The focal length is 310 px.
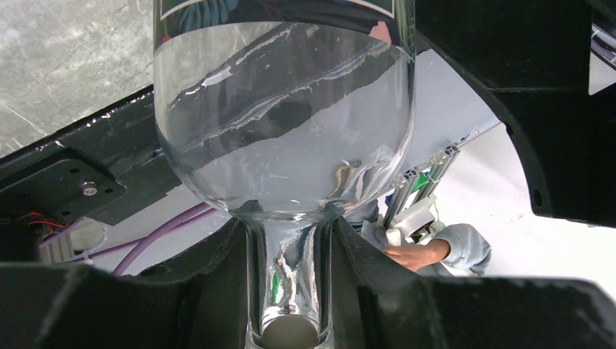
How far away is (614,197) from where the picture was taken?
107mm

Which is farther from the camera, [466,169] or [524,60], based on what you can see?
[466,169]

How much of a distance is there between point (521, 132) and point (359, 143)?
7.7 cm

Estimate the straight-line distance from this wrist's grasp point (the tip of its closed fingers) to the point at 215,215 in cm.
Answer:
30.6

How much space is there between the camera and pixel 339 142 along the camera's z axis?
8.7 cm

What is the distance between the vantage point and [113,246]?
36.0cm

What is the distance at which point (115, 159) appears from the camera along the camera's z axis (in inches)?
10.43

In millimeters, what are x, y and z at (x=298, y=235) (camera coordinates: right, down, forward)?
(-3, 19, 104)

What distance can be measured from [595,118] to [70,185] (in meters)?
0.333

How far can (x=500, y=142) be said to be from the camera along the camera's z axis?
153.3 cm

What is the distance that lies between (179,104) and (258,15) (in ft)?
0.109

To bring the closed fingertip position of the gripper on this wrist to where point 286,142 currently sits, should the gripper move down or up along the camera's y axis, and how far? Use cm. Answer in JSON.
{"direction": "up", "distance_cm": 2.6}

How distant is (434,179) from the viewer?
2.808 feet

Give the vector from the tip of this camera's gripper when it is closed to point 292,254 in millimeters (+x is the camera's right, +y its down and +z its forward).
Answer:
(1, 9, -44)

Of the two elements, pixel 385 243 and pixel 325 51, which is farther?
pixel 385 243

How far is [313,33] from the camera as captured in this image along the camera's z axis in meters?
0.078

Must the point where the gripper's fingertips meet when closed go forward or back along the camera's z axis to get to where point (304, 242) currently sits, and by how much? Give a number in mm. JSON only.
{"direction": "back", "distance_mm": 44}

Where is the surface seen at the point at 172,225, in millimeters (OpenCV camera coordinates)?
(-169, 62, 392)

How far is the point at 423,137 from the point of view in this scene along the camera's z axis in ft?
2.000

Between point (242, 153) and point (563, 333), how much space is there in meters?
0.074

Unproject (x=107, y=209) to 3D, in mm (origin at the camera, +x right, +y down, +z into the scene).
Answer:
(-196, 32, 304)

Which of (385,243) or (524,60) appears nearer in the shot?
(524,60)

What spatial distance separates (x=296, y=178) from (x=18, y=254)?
267mm

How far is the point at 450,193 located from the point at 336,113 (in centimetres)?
177.0

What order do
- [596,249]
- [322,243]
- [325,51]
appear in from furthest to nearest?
[596,249] > [322,243] > [325,51]

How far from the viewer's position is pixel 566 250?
137.6cm

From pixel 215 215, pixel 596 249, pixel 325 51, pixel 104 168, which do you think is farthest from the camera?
pixel 596 249
